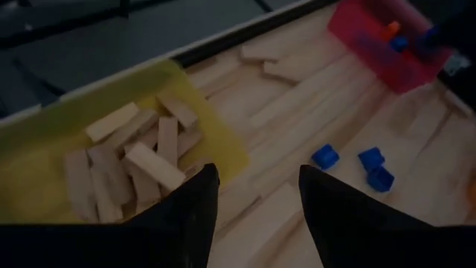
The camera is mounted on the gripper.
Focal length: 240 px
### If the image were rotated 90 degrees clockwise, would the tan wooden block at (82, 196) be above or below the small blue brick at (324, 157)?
above

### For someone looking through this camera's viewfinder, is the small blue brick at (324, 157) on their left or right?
right

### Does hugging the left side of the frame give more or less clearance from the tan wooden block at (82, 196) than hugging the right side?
less

